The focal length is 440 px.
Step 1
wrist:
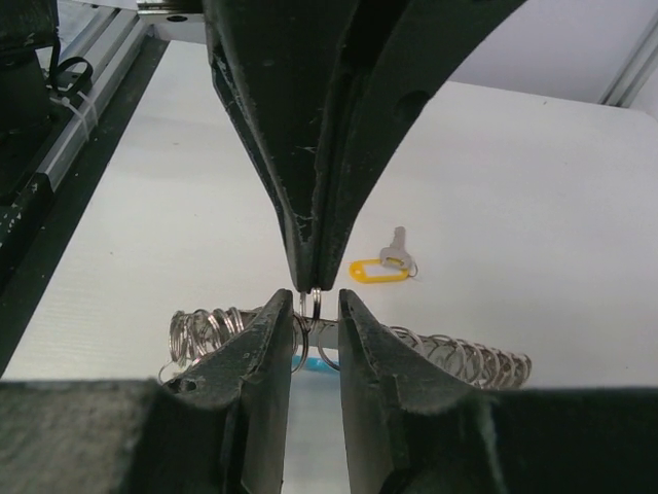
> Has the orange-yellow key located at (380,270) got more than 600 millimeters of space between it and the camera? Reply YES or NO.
NO
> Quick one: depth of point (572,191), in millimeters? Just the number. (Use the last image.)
479
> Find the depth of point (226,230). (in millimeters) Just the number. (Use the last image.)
348
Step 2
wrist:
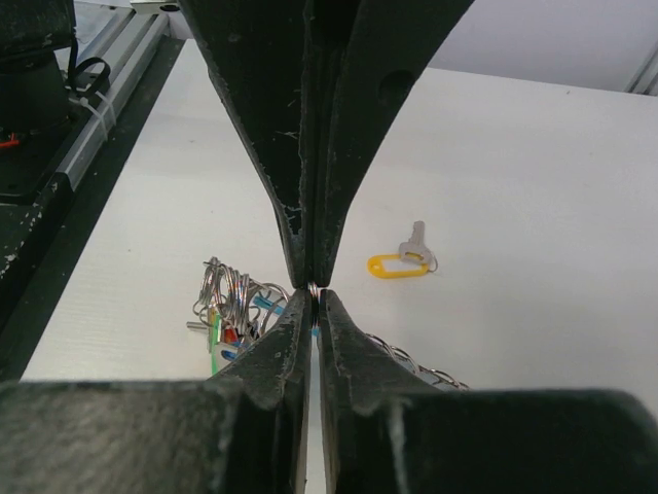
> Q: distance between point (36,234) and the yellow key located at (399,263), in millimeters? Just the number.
270
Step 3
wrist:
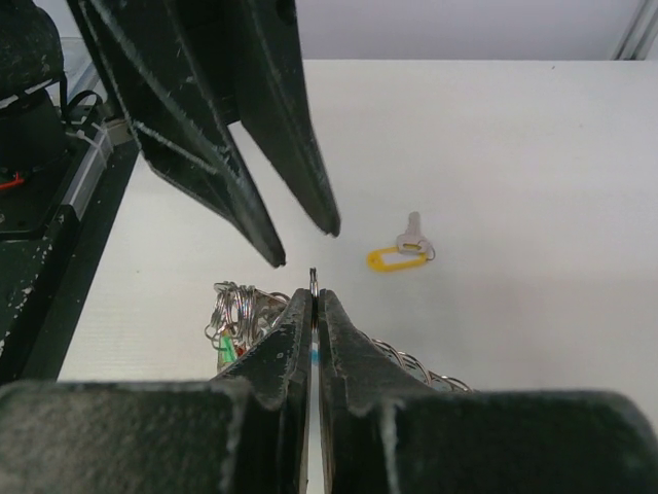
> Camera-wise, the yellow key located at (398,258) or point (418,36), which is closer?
yellow key located at (398,258)
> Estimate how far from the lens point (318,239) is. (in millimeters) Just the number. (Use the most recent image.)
363
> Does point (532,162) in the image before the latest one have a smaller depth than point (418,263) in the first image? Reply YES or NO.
NO
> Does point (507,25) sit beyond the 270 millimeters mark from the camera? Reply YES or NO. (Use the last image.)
YES
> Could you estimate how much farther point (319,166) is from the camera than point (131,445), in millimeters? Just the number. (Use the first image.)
73
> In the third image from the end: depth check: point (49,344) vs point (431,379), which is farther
point (49,344)
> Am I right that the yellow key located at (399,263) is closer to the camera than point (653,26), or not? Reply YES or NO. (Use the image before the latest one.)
YES
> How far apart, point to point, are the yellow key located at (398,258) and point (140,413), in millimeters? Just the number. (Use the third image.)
326
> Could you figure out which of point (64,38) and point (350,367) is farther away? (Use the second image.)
point (64,38)
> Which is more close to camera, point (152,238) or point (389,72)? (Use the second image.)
point (389,72)
